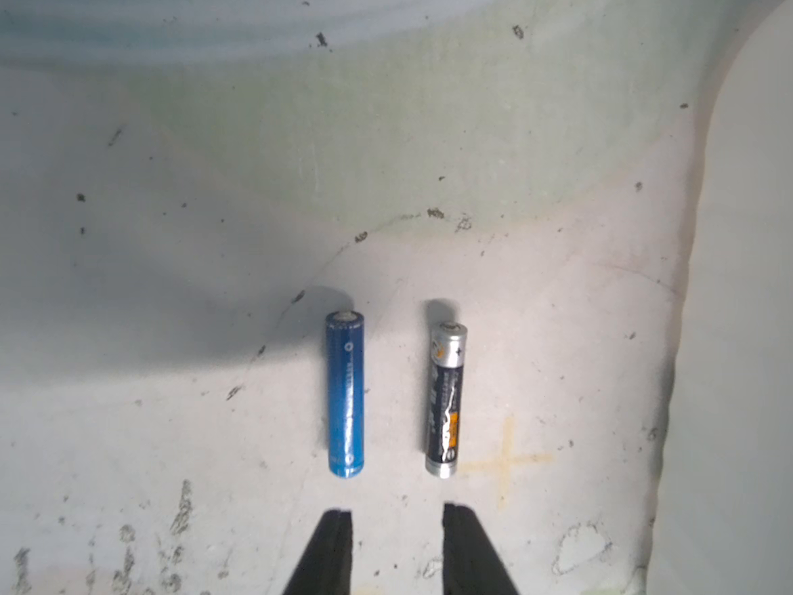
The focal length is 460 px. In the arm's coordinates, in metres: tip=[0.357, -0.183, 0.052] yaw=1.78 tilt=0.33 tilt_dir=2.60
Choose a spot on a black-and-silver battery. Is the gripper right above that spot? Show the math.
Black-and-silver battery: pixel (449, 333)
Going straight down, the gripper lands at: (369, 403)
Gap right in the image ~ 0.022 m
Gap up in the image ~ 0.021 m
Image right, in the arm's axes = (cos(yaw), sin(yaw)) = (cos(1.78), sin(1.78)) = (-0.208, 0.978)
Image up, in the arm's axes = (-sin(yaw), cos(yaw)) = (-0.978, -0.208)
Move = gap right * image right + gap up * image up = 0.022 * (-0.208, 0.978) + 0.021 * (-0.978, -0.208) = (-0.025, 0.017) m
Target = tip + move = (0.357, -0.183) + (-0.025, 0.017) = (0.332, -0.166) m
Distance to move = sqrt((-0.025)**2 + 0.017**2) = 0.030 m
Lined up (within 0.02 m)? 0.030 >= 0.02, so no
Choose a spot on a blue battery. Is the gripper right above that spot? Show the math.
Blue battery: pixel (345, 324)
Going straight down, the gripper lands at: (369, 403)
Gap right in the image ~ -0.007 m
Gap up in the image ~ 0.026 m
Image right, in the arm's axes = (cos(yaw), sin(yaw)) = (cos(1.78), sin(1.78)) = (-0.208, 0.978)
Image up, in the arm's axes = (-sin(yaw), cos(yaw)) = (-0.978, -0.208)
Move = gap right * image right + gap up * image up = -0.007 * (-0.208, 0.978) + 0.026 * (-0.978, -0.208) = (-0.024, -0.012) m
Target = tip + move = (0.357, -0.183) + (-0.024, -0.012) = (0.333, -0.195) m
Distance to move = sqrt((-0.024)**2 + (-0.012)**2) = 0.027 m
Lined up (within 0.02 m)? 0.027 >= 0.02, so no
